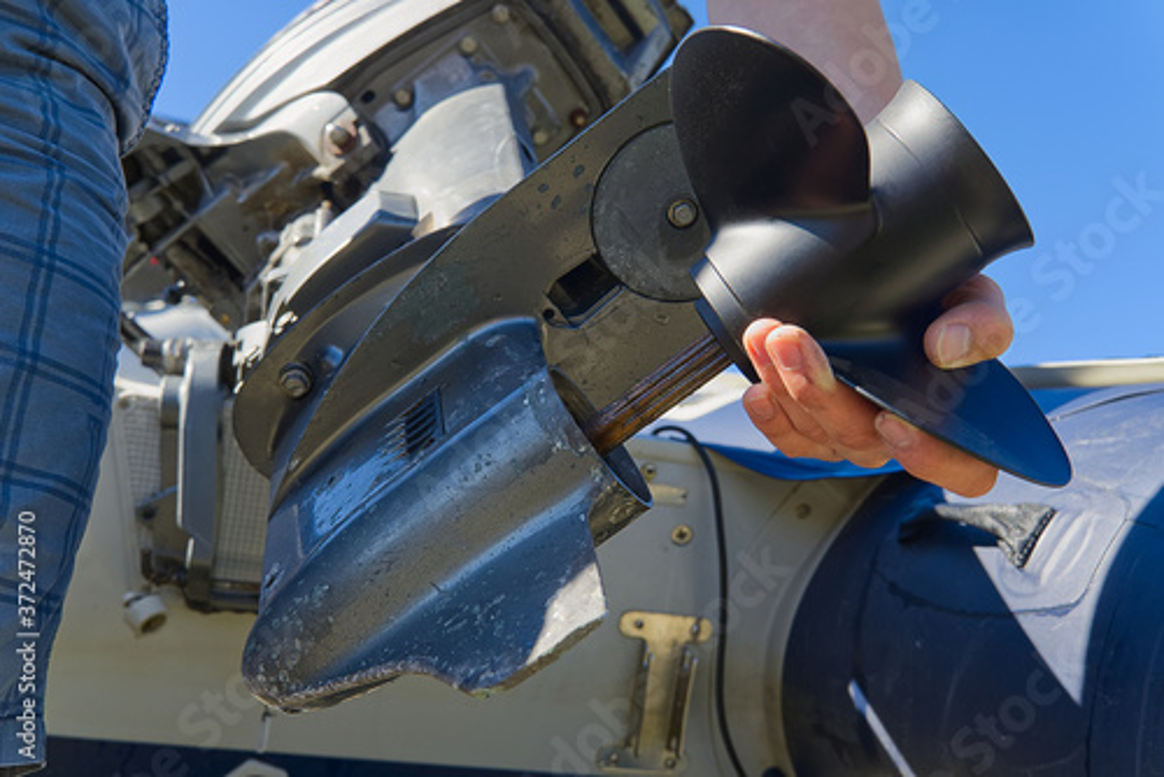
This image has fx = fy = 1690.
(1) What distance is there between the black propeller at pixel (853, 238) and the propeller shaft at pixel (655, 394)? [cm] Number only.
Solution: 8.8
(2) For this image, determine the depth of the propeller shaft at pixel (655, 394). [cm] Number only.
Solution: 59.5
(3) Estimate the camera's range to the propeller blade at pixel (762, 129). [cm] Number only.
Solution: 58.1
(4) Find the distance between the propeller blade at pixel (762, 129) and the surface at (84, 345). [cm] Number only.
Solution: 23.6
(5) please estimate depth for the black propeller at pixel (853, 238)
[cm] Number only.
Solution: 56.9
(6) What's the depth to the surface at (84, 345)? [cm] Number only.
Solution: 53.8
